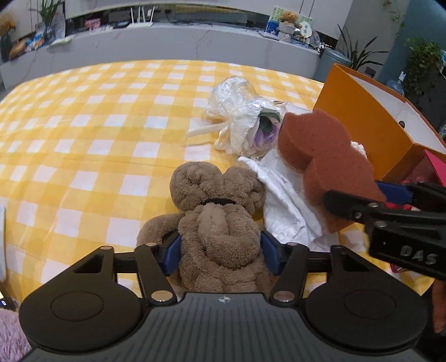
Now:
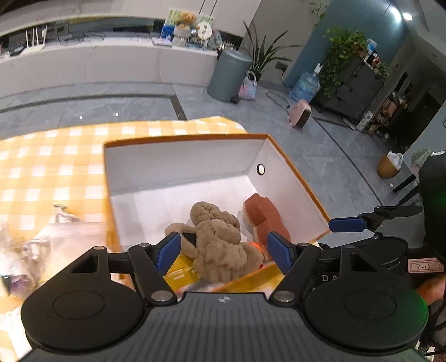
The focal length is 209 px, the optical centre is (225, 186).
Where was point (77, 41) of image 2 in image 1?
[186, 24]
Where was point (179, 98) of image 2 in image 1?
hidden
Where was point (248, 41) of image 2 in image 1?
[342, 43]
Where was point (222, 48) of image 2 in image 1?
[321, 47]
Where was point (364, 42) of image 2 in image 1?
[439, 53]
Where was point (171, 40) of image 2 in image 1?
[276, 35]
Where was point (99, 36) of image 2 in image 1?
[207, 23]
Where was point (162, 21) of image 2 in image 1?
[266, 17]
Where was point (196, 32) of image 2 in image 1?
[298, 31]
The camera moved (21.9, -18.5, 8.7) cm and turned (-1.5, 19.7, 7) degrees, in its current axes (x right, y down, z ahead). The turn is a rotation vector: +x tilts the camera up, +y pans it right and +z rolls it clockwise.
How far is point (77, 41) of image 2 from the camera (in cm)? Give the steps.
Match in image 1: (186, 24)
Lens distortion: too large to triangulate
Depth by eye ≈ 94.4 cm
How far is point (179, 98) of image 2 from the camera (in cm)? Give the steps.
Match in image 1: hidden, so can't triangulate
Depth by eye ≈ 140.6 cm
